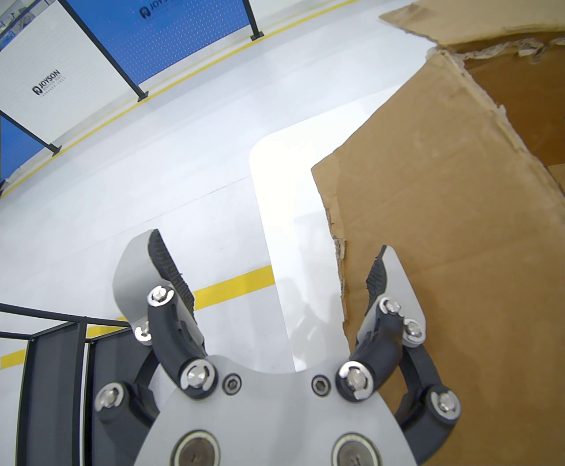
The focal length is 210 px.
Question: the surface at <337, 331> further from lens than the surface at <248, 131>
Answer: No

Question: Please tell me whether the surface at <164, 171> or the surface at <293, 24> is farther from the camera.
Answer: surface at <293, 24>

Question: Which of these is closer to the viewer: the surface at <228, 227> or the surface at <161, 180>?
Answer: surface at <228, 227>

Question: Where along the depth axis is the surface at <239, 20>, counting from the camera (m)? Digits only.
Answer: 1.98

